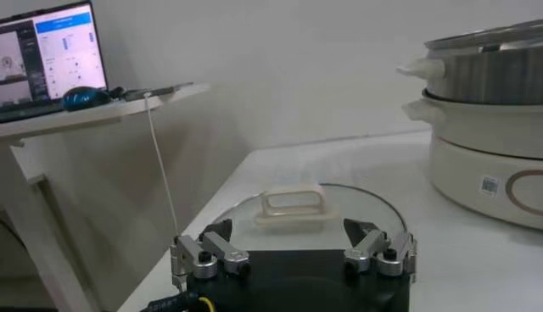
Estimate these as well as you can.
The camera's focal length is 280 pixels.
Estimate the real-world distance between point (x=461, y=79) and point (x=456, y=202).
Around 16.7 centimetres.
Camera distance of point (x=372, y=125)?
Around 73.6 centimetres.
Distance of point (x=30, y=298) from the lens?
Around 120.4 centimetres.
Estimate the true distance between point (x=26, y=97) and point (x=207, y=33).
Around 53.2 centimetres.
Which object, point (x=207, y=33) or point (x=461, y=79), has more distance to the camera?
Point (x=207, y=33).
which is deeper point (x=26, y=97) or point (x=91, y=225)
Point (x=91, y=225).
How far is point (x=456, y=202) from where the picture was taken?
Around 38.2 centimetres.
